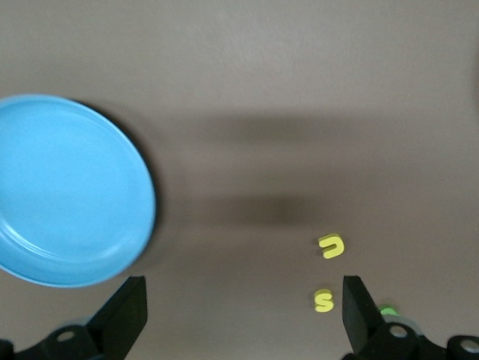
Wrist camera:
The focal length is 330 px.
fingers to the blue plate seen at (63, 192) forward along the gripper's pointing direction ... 7.1in
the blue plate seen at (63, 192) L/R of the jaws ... left
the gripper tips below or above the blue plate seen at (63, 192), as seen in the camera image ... below
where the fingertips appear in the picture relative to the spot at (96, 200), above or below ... below
